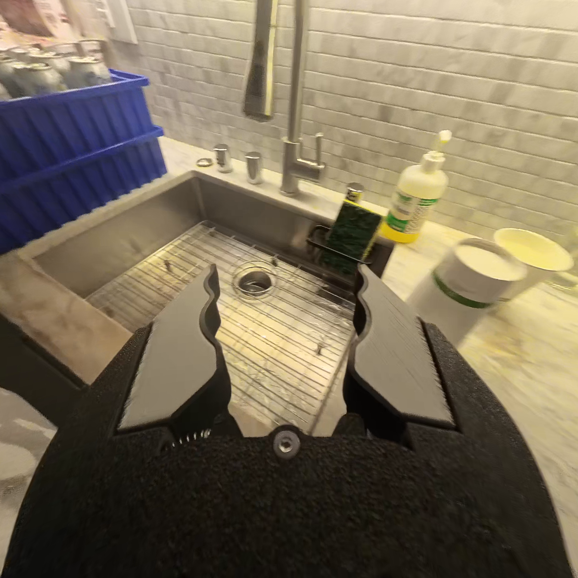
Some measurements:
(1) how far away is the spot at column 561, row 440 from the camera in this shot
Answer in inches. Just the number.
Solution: 11.0
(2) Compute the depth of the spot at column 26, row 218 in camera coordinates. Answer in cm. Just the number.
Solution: 42.0
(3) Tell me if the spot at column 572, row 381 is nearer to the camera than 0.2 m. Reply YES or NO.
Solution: NO
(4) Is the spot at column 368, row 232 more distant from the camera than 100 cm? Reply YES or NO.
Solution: NO
